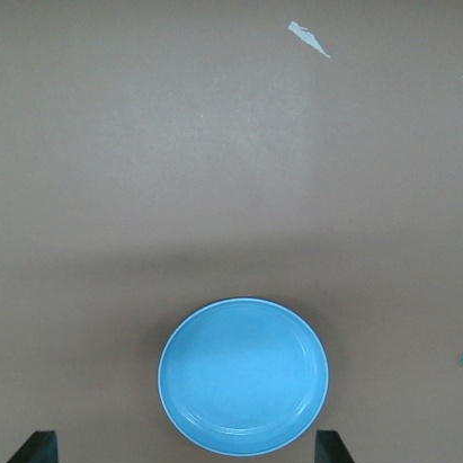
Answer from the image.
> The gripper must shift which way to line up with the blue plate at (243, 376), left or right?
right
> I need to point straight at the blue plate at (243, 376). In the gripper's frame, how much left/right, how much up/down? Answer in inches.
right by 1.7 and down by 3.6
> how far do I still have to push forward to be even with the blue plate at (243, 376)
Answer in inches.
14.0
